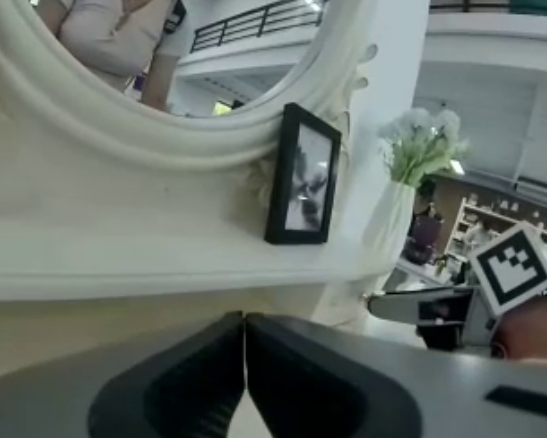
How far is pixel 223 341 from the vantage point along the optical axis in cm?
9.3

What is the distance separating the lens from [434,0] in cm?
228.7

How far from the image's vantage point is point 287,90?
1.031 ft

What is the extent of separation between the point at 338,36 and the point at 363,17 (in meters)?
0.062

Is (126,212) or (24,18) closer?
(24,18)

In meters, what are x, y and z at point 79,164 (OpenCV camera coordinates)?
(-0.152, -0.039, 0.177)

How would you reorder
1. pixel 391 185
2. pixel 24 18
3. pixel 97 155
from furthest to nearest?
pixel 391 185 > pixel 97 155 > pixel 24 18

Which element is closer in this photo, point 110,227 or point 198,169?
point 110,227

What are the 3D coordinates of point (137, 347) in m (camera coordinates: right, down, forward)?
(-0.041, 0.042, 0.076)

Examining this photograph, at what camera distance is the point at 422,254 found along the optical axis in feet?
8.748

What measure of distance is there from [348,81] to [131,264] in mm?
375

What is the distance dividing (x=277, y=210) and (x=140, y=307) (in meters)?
0.168

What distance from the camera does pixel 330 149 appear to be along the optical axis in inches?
13.71

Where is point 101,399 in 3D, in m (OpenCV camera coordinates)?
(-0.038, 0.044, 0.051)

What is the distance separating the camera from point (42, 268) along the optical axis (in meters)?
0.110

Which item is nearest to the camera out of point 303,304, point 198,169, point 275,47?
point 198,169

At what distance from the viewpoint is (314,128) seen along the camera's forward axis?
1.033ft

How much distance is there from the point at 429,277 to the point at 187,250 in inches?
110.04

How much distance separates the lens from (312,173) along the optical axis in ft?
1.069

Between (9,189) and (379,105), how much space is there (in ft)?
1.980

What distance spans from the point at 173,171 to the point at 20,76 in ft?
0.486

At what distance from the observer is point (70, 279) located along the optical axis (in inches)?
4.55

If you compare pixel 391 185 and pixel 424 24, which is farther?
pixel 424 24
